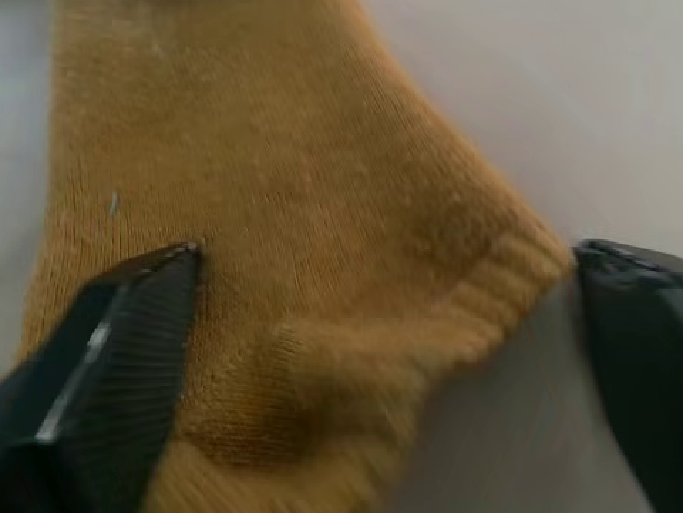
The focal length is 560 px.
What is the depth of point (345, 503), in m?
0.069
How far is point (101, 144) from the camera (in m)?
0.112
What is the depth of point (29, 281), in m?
0.105
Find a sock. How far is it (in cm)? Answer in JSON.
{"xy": [244, 121], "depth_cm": 11.6}
